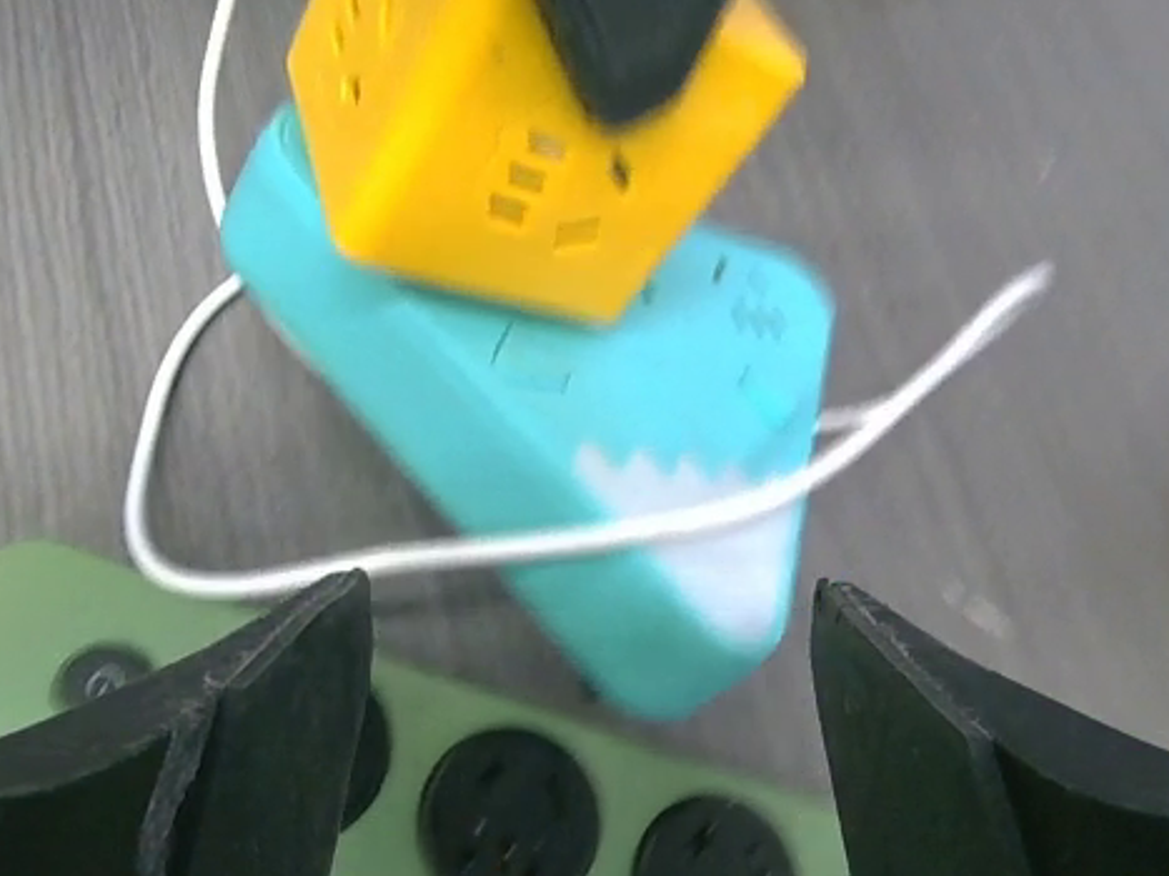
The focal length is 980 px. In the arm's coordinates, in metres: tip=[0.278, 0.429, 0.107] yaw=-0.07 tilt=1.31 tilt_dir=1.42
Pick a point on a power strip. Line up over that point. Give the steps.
Power strip: at (526, 834)
Where the gripper would land: (504, 690)
Error right in the picture ≈ 0.006 m
Error up in the picture ≈ -0.029 m
Picture right, in the arm's axes = (cos(yaw), sin(yaw)) = (cos(-0.07), sin(-0.07)) = (0.998, -0.070)
Picture up, in the arm's axes = (-sin(yaw), cos(yaw)) = (0.070, 0.998)
Move = error right * picture right + error up * picture up = 0.006 * (0.998, -0.070) + (-0.029) * (0.070, 0.998) = (0.004, -0.029) m
Goal = tip + move = (0.278, 0.429) + (0.004, -0.029) = (0.282, 0.400) m
Distance to move = sqrt(0.004^2 + (-0.029)^2) = 0.029 m
Lined up already (within 0.02 m)? 0.029 >= 0.02, so no
